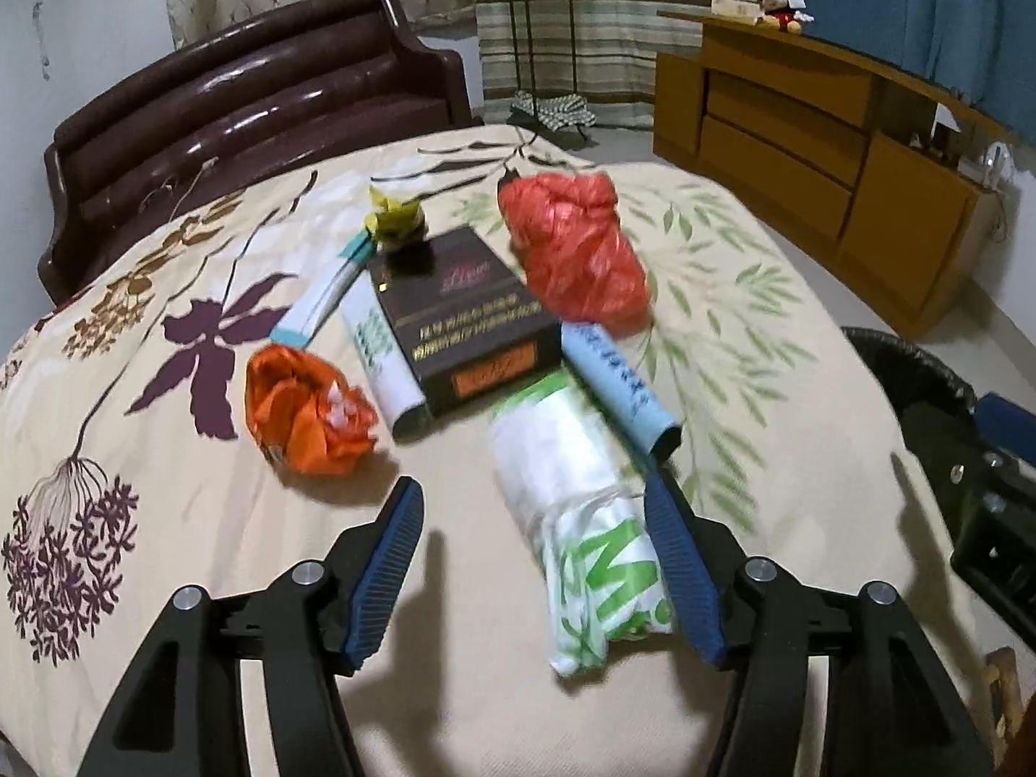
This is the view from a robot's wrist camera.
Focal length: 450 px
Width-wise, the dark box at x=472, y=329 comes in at 0.053 metres.
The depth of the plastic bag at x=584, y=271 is 0.175 metres.
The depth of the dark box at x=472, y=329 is 0.158 metres.
